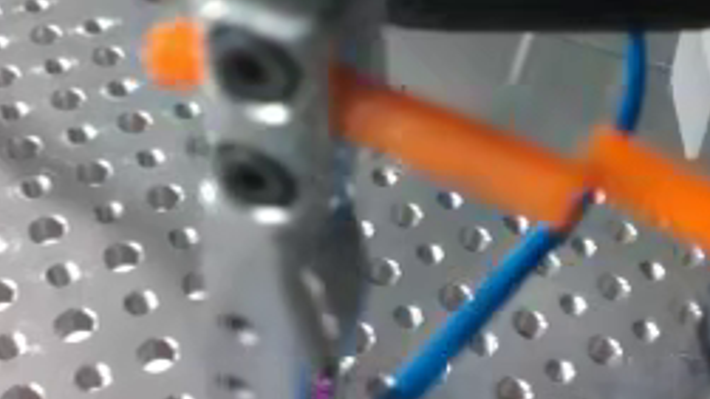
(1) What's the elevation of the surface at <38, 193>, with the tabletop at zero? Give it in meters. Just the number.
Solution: 0.000
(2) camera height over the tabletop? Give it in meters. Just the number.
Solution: 0.190
